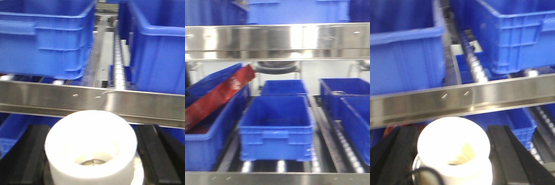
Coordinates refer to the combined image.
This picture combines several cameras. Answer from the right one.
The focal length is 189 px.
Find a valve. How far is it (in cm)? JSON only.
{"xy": [453, 144], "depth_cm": 11.3}
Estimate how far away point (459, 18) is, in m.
0.94
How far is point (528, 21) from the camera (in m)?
0.47
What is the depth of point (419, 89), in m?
0.49
